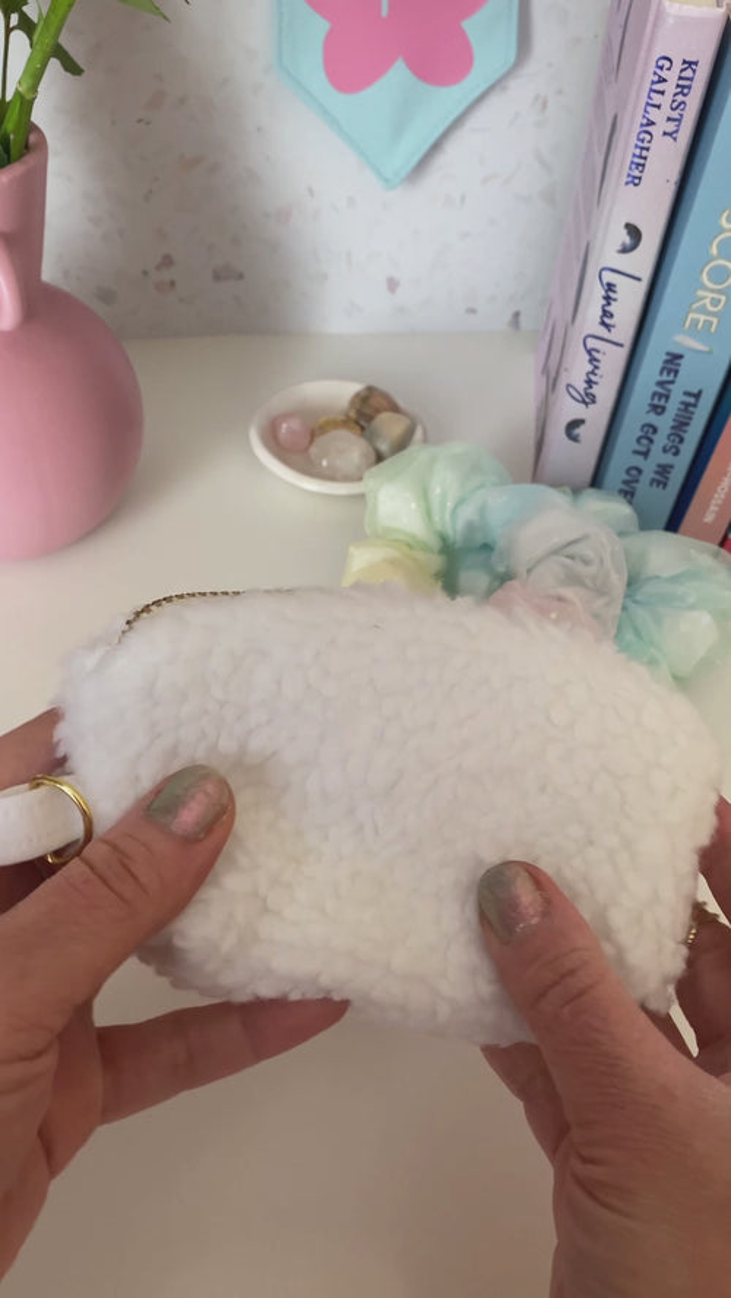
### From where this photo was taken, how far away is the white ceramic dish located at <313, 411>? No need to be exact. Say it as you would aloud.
Twenty-three inches.

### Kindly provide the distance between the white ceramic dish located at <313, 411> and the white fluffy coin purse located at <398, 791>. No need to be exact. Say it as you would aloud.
Eleven inches.

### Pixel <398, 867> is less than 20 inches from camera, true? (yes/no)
Yes.

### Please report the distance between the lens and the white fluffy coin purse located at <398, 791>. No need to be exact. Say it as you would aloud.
Fourteen inches.

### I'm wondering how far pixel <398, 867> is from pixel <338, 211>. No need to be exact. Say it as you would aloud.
Twelve inches.

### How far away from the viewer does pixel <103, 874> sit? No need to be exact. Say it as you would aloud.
Thirteen inches.

